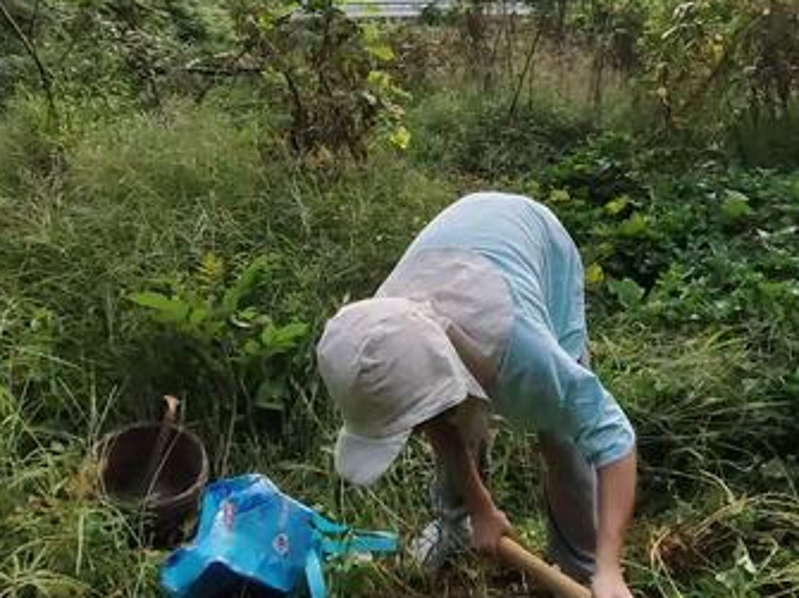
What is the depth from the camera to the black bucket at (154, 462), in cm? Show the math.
Edge pixels: (112, 433), (184, 537)
Physical span across the view ≈ 32.2 cm
Span in the image = sqrt((184 - 112)^2 + (537 - 433)^2) = 126 px
Focal length ≈ 900 px
Depth = focal length * physical span / span in the image = 900 * 32.2 / 126 = 230.0 cm
